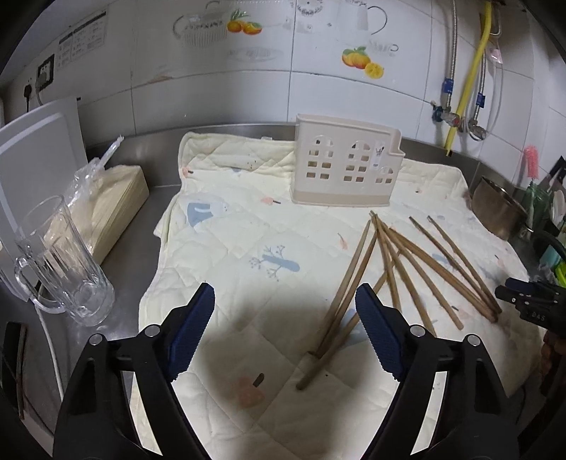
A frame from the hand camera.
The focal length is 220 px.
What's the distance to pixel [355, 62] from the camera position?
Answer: 32.9 centimetres
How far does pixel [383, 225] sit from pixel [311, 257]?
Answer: 14.1 centimetres
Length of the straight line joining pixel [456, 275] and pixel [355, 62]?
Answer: 43.0 centimetres
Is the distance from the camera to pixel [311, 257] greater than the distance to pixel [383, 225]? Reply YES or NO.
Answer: NO
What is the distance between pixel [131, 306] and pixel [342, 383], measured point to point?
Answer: 23.6 centimetres
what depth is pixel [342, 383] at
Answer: 14.9 centimetres
